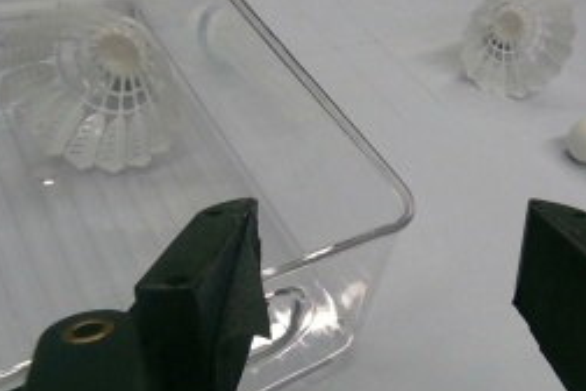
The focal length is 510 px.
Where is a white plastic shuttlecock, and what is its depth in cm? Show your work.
Location: (519, 31)
Edge pixels: (466, 44), (570, 44)
Span in pixels = 570 - 466 = 104 px
Real span ≈ 6.0 cm
Distance from the camera = focal length * real span / span in pixels = 510 * 6.0 / 104 = 29.4 cm
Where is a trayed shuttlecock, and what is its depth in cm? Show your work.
Location: (87, 82)
Edge pixels: (6, 103), (172, 77)
Span in pixels = sqrt((172 - 6)^2 + (103 - 77)^2) = 168 px
Real span ≈ 7.6 cm
Distance from the camera = focal length * real span / span in pixels = 510 * 7.6 / 168 = 23.1 cm
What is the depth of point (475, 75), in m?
0.310
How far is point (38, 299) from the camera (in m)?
0.176
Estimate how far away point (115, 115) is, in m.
0.226
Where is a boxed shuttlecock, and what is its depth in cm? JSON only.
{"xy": [91, 112], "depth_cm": 22.1}
